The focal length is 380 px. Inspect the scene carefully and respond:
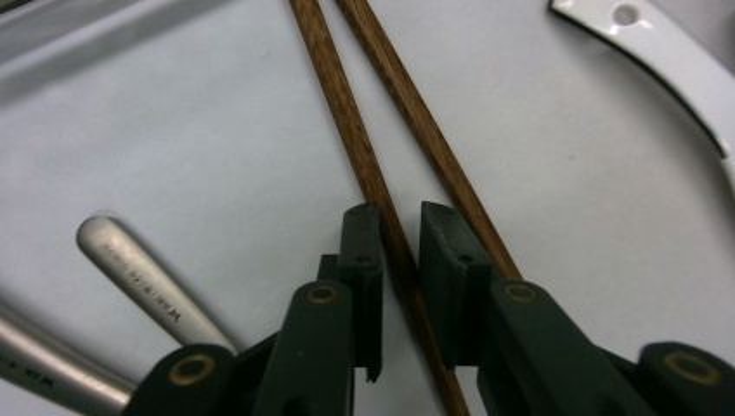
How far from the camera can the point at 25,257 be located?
0.105 metres

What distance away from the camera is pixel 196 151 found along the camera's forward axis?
0.109 meters

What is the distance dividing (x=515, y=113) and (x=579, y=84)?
0.90 inches

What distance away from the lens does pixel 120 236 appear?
10.5 cm

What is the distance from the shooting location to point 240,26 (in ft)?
0.360

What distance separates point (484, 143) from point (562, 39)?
41mm

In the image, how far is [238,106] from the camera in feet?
0.359

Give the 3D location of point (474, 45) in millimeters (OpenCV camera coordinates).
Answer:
(33, -49, 114)

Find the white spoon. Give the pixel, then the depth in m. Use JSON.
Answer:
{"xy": [668, 59], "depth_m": 0.103}

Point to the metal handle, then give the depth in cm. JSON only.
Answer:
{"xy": [144, 283], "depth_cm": 10.5}

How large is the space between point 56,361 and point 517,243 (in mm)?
134

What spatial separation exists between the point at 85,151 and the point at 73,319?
4.8 centimetres

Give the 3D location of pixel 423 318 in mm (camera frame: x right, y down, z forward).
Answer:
(15, 29, 101)

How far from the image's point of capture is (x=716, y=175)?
11.8 centimetres

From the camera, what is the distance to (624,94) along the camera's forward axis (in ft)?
0.382

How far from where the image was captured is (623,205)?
0.381ft
